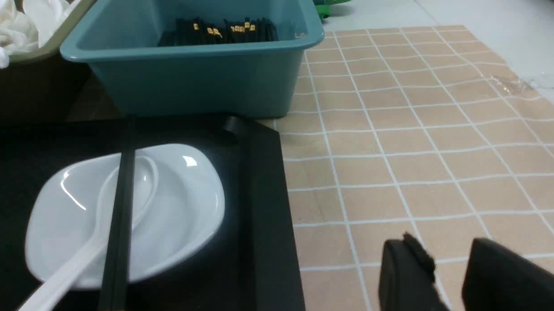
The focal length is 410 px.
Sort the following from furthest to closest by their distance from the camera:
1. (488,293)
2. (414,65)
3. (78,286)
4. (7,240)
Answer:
(414,65)
(7,240)
(78,286)
(488,293)

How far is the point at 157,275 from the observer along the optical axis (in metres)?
0.266

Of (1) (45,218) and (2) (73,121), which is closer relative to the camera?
(1) (45,218)

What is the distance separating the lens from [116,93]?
1.238 feet

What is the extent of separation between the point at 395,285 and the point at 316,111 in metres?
0.344

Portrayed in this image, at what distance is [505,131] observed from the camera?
383mm

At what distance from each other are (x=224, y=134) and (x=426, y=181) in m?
0.183

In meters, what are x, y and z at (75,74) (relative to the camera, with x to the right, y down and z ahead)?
(-0.207, -0.083, 0.429)

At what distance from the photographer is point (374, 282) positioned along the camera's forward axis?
260mm

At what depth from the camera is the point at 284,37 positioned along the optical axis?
521 mm

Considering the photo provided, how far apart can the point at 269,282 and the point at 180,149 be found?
0.499 ft

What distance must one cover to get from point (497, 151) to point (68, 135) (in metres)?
0.389

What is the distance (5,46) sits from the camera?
384mm

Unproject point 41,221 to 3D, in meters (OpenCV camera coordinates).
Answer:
(-0.161, 0.045, 0.284)

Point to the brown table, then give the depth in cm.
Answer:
(396, 141), 37.6 cm

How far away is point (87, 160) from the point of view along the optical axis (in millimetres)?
331

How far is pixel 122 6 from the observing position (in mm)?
469

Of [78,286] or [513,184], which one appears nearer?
[78,286]
